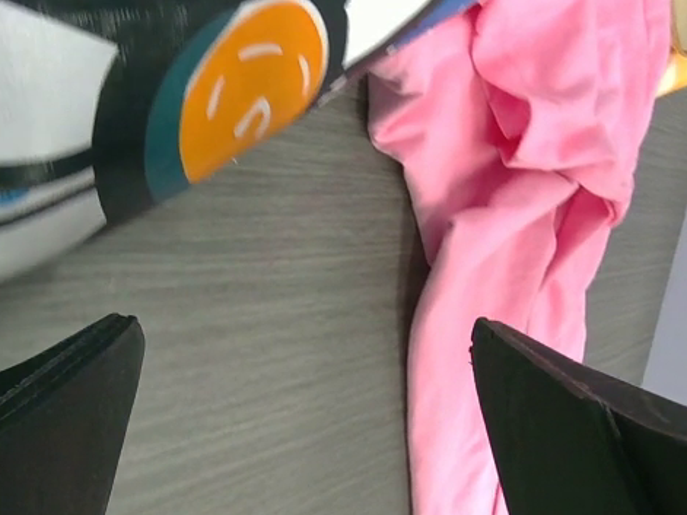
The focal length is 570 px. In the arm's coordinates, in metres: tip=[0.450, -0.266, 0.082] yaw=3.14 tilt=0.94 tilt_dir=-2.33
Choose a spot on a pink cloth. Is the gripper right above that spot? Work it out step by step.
Pink cloth: pixel (512, 114)
Going straight down, the gripper lands at: (178, 278)
Gap right in the image ≈ 0.160 m
Gap up in the image ≈ 0.053 m
Image right, in the arm's axes = (cos(yaw), sin(yaw)) = (cos(3.14), sin(3.14)) = (-1.000, 0.002)
Image up, in the arm's axes = (-sin(yaw), cos(yaw)) = (-0.002, -1.000)
Move = gap right · image right + gap up · image up = 0.160 · (-1.000, 0.002) + 0.053 · (-0.002, -1.000) = (-0.160, -0.053) m
Target = tip + move = (0.450, -0.266) + (-0.160, -0.053) = (0.290, -0.319) m
Length of the move = √((-0.160)² + (-0.053)²) = 0.169 m
Lined up (within 0.02 m)? 0.169 ≥ 0.02, so no
